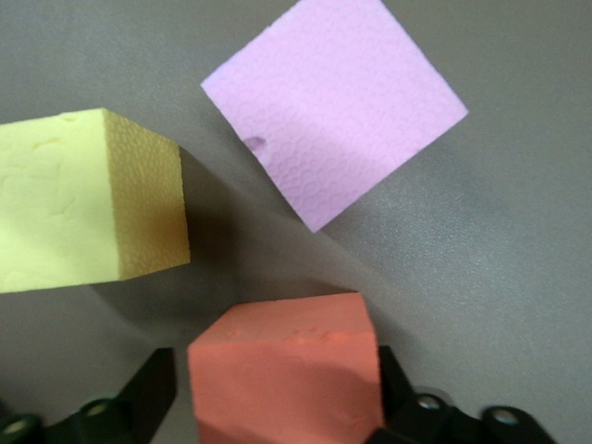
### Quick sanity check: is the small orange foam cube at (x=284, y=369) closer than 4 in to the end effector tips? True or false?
true

